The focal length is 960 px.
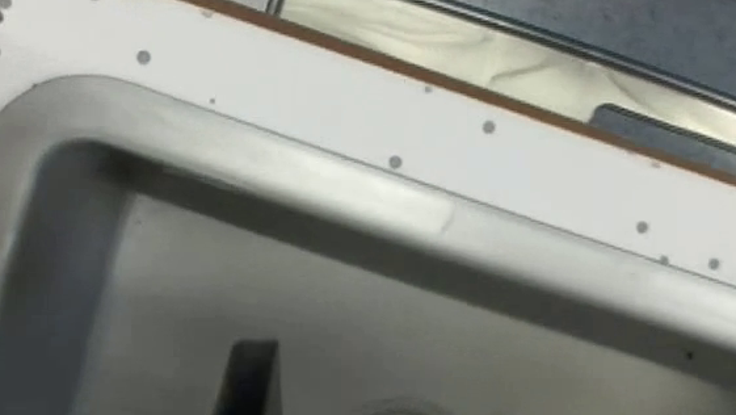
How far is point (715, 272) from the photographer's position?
22.4cm

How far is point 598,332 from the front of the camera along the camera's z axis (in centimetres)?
29.9

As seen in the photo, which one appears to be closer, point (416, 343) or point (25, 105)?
point (25, 105)

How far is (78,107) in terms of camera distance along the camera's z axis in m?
0.233

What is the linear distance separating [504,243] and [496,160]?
0.020m

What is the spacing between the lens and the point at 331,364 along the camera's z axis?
307 mm

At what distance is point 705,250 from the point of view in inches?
8.84

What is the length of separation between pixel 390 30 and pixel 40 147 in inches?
5.85

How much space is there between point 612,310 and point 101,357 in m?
0.168

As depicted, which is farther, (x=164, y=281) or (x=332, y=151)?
(x=164, y=281)

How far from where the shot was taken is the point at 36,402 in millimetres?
282

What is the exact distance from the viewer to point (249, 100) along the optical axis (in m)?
0.235

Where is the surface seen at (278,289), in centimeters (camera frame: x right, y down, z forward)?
(-2.8, 2.6, 30.6)

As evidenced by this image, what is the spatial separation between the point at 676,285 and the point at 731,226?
0.063 ft

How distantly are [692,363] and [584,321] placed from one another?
0.117ft

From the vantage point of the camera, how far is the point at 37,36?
237mm

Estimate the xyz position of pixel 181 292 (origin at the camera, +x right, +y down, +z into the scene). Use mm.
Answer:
(-59, 27, 307)

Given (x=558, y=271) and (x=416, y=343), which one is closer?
(x=558, y=271)

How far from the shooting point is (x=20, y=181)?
237mm

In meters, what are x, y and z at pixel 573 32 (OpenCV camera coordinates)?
(0.159, -0.135, 0.751)

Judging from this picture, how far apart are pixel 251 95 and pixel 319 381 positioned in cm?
11.1
